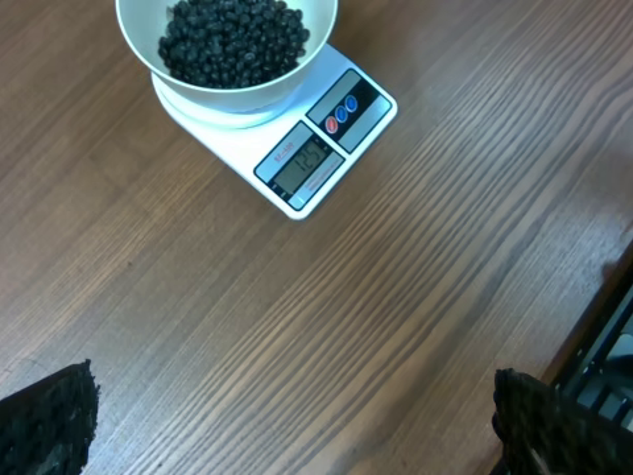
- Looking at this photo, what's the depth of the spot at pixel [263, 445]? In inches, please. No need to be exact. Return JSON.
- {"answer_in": 14}
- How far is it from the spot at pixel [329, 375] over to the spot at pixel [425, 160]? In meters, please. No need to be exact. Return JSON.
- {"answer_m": 0.22}
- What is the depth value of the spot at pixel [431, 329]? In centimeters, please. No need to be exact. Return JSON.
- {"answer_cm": 38}
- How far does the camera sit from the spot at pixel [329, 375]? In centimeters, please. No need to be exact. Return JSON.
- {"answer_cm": 37}
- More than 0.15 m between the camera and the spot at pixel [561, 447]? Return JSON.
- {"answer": false}
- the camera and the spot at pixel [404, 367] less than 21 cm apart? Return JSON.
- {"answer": false}
